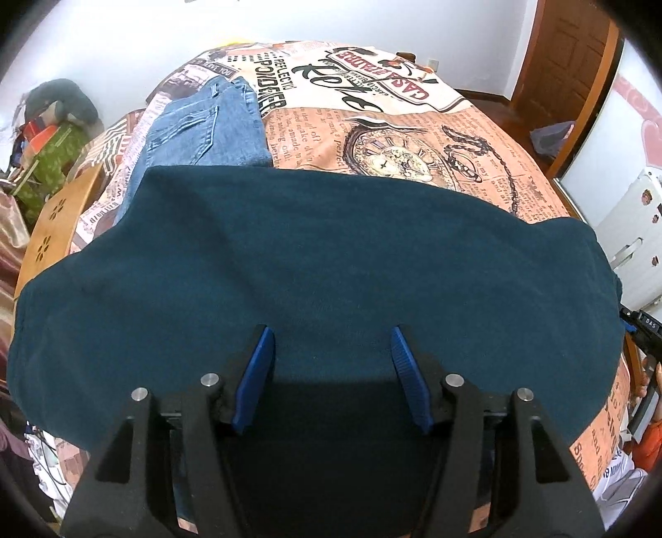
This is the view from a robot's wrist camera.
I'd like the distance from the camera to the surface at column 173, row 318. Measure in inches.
The depth is 5 inches.

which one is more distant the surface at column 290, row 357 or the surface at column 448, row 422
The surface at column 290, row 357, it's more distant.

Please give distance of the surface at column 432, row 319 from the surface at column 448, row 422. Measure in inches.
Looks like 3 inches.

